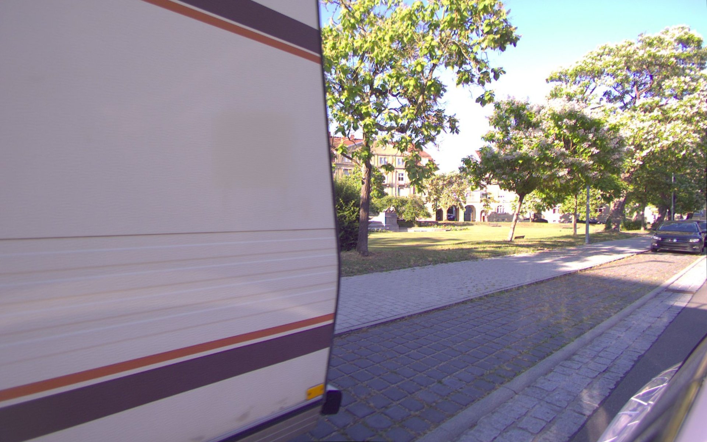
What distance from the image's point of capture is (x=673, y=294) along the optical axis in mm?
7423

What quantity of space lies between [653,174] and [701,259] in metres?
28.8

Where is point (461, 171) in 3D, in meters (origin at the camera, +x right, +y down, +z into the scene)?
(5.27, -2.05, 17.14)

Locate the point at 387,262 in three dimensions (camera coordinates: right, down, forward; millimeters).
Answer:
(1012, 1156, 9609)

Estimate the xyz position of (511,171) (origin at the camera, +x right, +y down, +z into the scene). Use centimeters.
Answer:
(657, -175, 1475)

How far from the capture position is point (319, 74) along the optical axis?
133 centimetres

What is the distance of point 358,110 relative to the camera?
60.9 inches

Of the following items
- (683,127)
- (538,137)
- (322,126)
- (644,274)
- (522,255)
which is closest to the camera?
(322,126)

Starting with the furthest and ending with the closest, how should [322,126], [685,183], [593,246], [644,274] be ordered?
[685,183]
[593,246]
[644,274]
[322,126]

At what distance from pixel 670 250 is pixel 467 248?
10.8 meters

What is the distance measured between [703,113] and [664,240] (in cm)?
1405

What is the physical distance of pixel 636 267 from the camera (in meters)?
10.9

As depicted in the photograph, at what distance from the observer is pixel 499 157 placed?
14.3m

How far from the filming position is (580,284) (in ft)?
26.8

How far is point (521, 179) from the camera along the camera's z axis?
1536cm

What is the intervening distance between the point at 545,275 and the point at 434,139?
5250 millimetres

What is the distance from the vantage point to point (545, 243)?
53.8 ft

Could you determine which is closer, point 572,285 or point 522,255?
point 572,285

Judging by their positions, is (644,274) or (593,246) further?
(593,246)

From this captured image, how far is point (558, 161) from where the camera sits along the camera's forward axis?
43.7ft

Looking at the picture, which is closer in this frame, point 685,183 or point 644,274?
point 644,274

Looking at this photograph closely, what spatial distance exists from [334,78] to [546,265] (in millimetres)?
10969

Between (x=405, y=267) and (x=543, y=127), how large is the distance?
9.28 m
